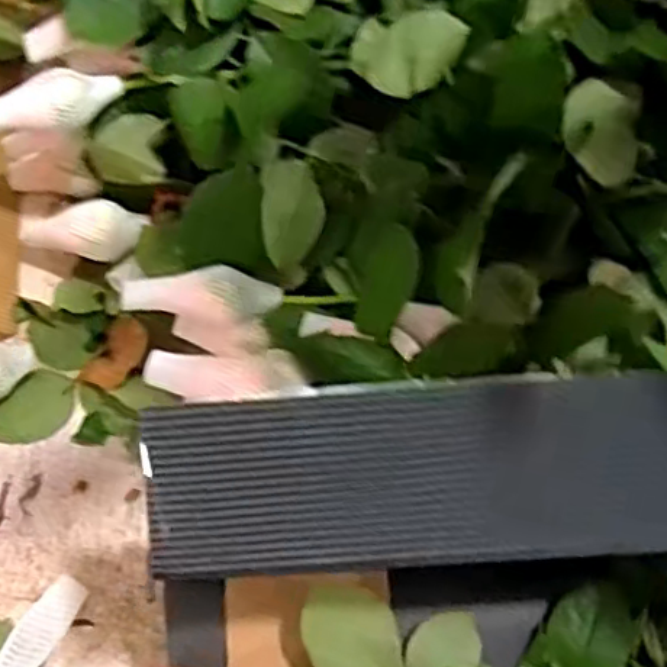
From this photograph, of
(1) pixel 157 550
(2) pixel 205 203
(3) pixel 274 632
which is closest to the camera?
(1) pixel 157 550

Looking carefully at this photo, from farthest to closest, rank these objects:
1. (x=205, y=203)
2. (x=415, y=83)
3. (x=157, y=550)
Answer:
(x=415, y=83), (x=205, y=203), (x=157, y=550)

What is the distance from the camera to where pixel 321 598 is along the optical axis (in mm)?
393

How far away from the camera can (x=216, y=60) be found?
487 millimetres

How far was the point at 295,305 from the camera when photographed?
48.2 cm

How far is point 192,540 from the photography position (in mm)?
307

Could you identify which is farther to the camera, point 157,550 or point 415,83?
point 415,83

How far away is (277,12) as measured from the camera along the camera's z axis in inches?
19.38

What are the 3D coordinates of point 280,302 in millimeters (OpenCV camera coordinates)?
(-30, -16, 477)

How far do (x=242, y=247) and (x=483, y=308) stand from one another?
13.0 cm

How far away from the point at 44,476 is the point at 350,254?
0.228 m

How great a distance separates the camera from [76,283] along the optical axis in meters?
0.533

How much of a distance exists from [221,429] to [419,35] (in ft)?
0.969

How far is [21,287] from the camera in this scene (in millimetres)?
540

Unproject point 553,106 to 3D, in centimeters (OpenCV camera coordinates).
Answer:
(11.1, -11.6, 49.0)

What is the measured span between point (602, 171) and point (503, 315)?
0.369ft

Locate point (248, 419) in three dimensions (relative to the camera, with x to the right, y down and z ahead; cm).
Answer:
(-3.2, 3.2, 31.1)

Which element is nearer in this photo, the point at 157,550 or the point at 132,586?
the point at 157,550

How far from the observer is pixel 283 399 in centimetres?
31.4

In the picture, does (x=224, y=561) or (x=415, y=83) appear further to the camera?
(x=415, y=83)

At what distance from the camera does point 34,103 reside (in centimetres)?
46.2

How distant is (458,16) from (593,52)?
0.077m
